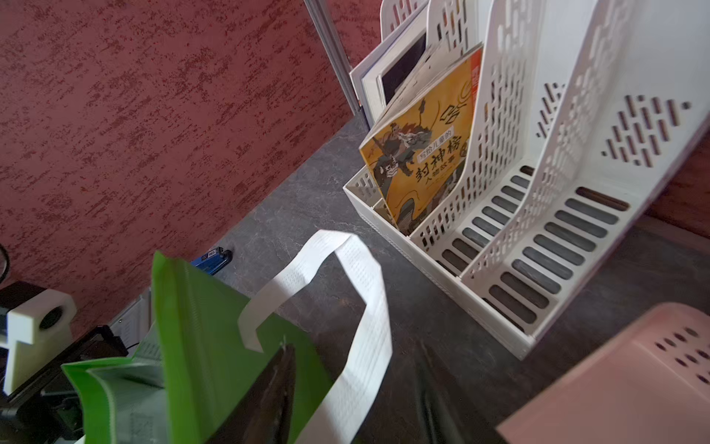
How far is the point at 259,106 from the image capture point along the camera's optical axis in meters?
0.628

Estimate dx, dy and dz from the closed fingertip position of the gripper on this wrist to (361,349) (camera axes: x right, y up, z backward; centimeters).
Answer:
(0.1, -1.9, -4.8)

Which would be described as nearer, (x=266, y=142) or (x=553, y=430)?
(x=553, y=430)

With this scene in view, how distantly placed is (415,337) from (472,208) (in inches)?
8.29

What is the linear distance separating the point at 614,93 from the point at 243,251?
67.5cm

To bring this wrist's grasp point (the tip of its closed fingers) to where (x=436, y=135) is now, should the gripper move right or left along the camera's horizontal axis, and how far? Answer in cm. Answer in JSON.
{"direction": "right", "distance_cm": 9.5}

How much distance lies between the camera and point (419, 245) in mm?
362

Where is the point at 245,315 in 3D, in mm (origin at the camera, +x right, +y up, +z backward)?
(-90, -79, -214)

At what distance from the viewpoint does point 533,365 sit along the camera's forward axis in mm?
286

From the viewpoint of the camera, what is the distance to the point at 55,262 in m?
0.550

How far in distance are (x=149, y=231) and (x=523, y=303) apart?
79.0cm

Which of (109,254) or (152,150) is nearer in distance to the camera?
(152,150)

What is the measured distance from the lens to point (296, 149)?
73.8 centimetres

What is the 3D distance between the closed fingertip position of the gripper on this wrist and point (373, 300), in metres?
0.057

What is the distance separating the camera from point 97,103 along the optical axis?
0.471m

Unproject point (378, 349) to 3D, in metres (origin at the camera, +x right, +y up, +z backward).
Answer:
(0.016, -0.068, -0.138)

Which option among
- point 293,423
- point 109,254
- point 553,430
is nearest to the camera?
point 293,423

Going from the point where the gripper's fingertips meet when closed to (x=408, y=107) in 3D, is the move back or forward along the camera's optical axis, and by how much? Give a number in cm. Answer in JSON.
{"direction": "forward", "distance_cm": 15.2}

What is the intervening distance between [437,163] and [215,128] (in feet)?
1.755

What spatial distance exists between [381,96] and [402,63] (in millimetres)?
41

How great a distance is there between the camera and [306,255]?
7.79 inches

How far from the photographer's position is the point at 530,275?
33.0cm

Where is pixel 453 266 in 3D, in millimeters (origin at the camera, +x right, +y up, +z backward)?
(157, -69, -377)

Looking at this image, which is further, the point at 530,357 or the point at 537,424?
the point at 530,357

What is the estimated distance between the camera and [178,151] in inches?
22.75

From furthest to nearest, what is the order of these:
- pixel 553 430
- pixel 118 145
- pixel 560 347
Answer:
pixel 118 145 > pixel 560 347 > pixel 553 430

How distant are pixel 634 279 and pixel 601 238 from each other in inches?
2.08
